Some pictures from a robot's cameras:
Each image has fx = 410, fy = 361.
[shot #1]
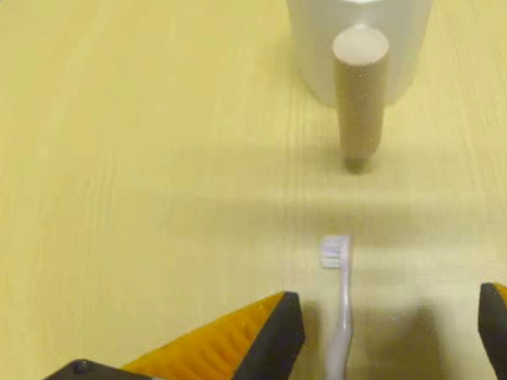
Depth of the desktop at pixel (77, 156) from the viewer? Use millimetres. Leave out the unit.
267
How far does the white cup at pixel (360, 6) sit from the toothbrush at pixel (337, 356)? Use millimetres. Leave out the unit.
190
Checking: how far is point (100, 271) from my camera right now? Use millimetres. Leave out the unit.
231
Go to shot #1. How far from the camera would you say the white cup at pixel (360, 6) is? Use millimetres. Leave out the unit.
148
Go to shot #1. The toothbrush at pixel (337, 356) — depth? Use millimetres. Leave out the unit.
188
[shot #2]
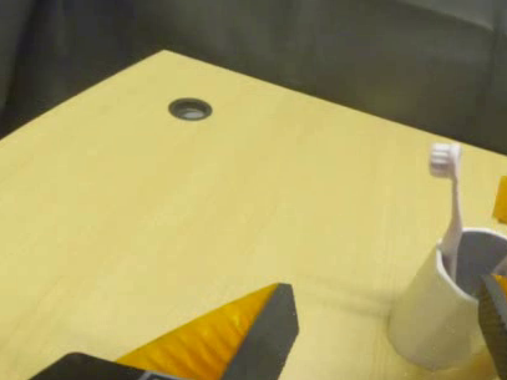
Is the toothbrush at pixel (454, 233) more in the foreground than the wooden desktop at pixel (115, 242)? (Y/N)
Y.
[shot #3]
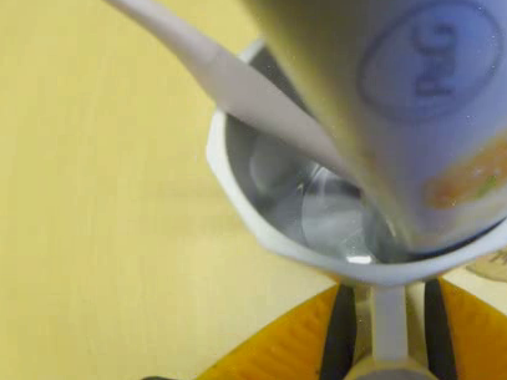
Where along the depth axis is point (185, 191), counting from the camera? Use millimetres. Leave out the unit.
241
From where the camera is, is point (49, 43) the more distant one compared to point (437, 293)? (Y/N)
Y.
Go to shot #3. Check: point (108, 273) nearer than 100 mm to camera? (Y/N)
N.
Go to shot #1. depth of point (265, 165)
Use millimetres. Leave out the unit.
231
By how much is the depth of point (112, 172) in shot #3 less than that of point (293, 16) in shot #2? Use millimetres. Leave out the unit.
347
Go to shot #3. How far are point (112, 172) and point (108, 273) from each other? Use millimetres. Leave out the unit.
73
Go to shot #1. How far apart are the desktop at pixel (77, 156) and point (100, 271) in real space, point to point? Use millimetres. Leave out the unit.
93
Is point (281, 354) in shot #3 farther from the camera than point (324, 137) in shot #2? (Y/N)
N.
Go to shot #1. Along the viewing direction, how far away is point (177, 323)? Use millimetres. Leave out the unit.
211
